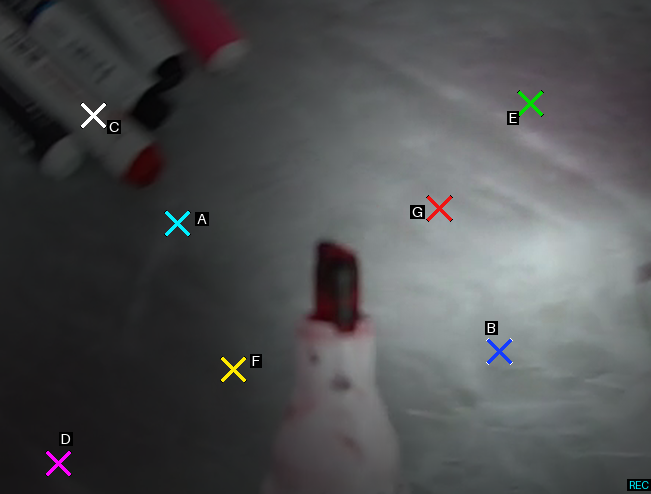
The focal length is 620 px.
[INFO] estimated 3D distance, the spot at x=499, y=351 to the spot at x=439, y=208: 6cm
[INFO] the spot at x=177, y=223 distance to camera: 21cm
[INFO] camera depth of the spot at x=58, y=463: 18cm
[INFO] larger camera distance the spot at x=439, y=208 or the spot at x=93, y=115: the spot at x=439, y=208
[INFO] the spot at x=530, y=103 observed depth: 25cm
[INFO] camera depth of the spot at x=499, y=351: 22cm
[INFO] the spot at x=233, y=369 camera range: 20cm
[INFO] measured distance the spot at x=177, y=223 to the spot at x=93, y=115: 5cm
